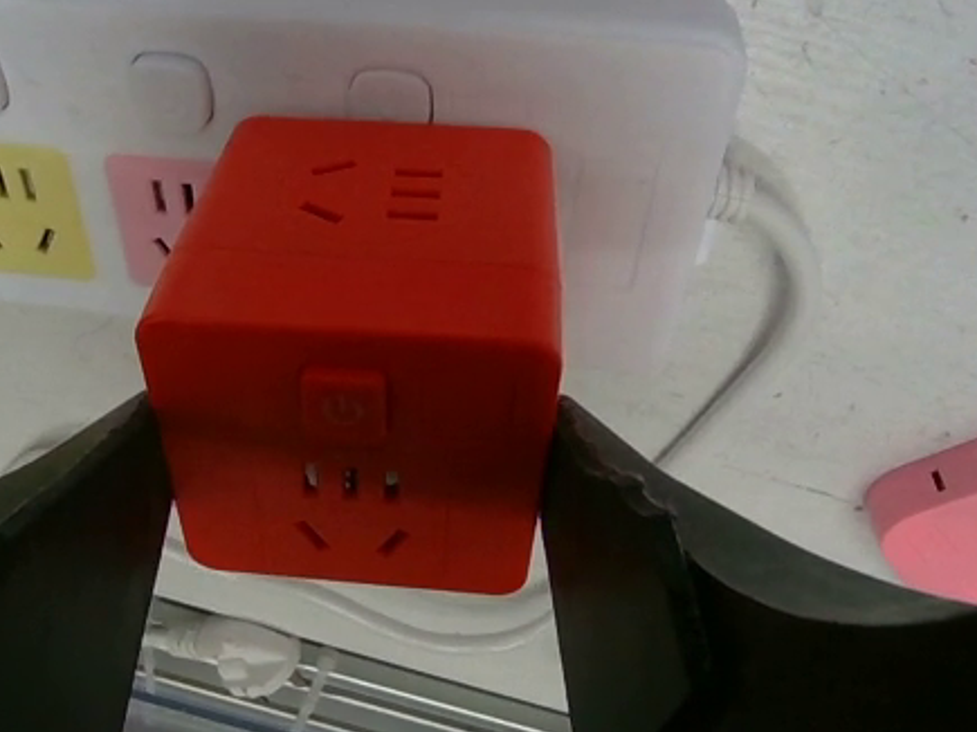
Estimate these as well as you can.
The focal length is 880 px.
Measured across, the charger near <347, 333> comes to 0.057 m.
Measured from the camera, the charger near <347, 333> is 0.117 m away.
